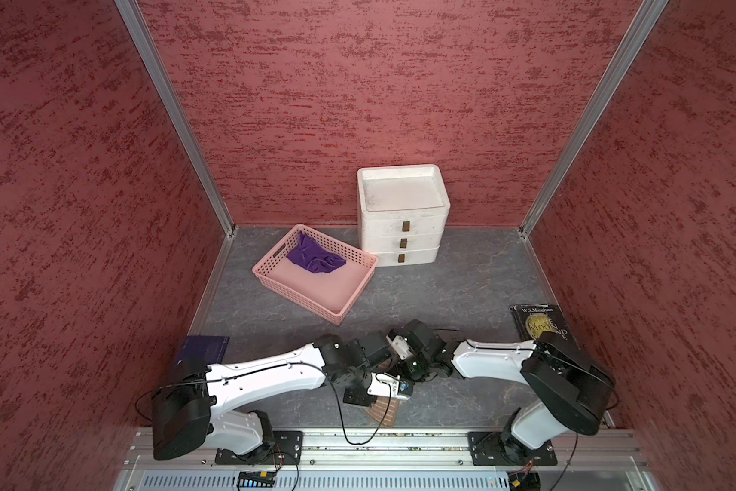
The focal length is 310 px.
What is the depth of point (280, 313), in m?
0.994
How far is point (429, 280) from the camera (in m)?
1.082
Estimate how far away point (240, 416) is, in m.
0.589
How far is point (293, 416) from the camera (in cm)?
80.2
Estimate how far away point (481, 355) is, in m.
0.588
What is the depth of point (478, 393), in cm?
84.1
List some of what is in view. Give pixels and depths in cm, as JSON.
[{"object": "purple dishcloth", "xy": [309, 255], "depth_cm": 110.0}, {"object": "white three-drawer organizer", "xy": [401, 229], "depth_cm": 97.8}, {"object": "pink plastic basket", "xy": [331, 295], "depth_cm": 103.9}]
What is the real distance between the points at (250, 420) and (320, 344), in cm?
23.9
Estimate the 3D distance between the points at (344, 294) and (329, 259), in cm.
14.7
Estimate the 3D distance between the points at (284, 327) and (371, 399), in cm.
40.8
